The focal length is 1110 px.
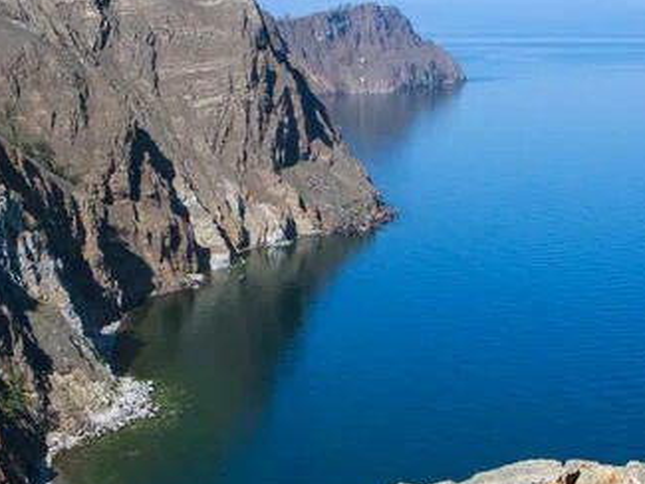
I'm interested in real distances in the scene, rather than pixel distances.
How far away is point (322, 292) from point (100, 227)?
42.9 feet

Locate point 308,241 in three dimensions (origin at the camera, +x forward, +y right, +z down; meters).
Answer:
(75.10, -1.01, -0.11)

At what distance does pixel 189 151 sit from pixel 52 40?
11901mm

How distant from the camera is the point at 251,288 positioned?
212ft

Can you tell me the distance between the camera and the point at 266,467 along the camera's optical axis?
3951 centimetres

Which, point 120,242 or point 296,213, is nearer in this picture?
point 120,242

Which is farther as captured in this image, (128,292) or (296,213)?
(296,213)

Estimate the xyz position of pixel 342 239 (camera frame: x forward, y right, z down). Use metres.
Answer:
(75.65, 1.27, -0.25)

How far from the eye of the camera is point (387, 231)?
77.0 meters

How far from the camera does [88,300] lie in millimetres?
56443

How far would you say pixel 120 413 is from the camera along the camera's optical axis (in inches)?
1749

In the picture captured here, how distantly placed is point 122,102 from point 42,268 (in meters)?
22.4

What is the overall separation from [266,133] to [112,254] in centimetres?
2093

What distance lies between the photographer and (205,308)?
60847 millimetres

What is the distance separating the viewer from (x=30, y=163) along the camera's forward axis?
5800cm

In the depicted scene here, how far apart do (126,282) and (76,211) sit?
499cm

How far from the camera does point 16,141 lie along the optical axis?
2468 inches

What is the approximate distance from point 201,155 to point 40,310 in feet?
96.9

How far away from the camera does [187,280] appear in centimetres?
6514

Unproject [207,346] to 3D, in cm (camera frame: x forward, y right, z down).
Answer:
(5445, -569, 507)
